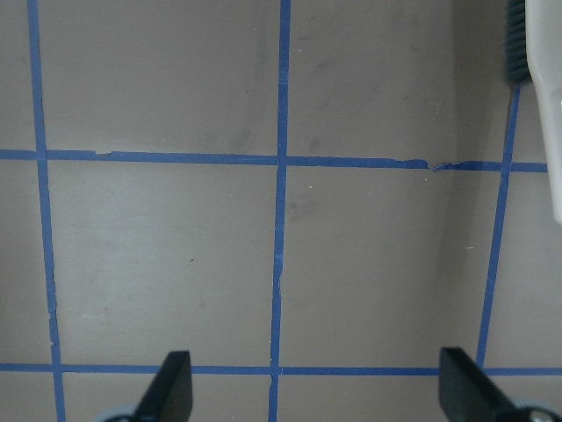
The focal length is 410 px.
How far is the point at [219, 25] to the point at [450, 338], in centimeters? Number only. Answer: 42
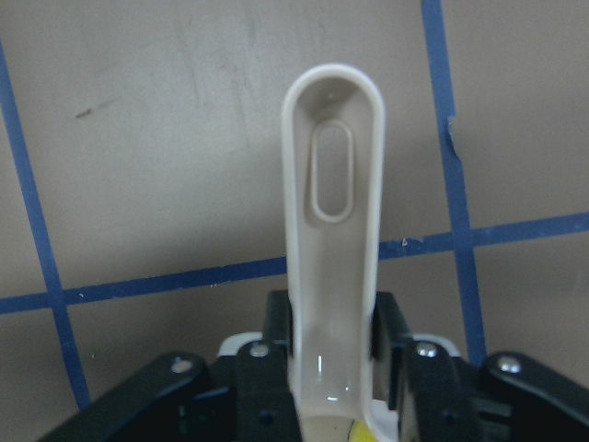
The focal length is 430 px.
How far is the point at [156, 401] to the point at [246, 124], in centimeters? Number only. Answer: 17
